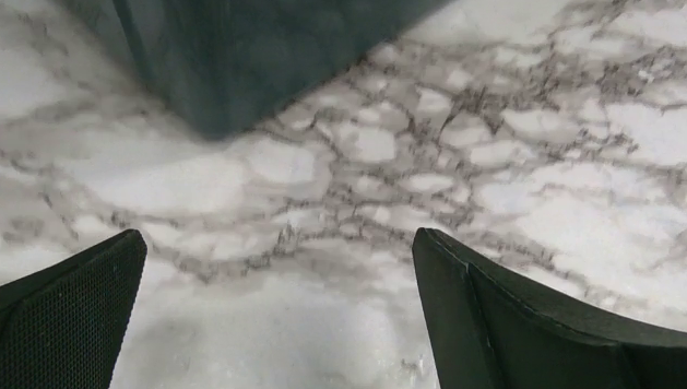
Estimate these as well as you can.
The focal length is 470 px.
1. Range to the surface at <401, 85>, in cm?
The camera is 25.1 cm from the surface at <401, 85>.
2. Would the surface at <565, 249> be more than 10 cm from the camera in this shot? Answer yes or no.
Yes.
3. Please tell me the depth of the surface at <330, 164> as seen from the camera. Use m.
It's roughly 0.219 m from the lens.
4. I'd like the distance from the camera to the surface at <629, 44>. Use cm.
29.6 cm, roughly.
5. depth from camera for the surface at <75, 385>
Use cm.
I'd estimate 10.0 cm.
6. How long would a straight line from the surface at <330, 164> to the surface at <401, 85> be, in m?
Roughly 0.065 m.
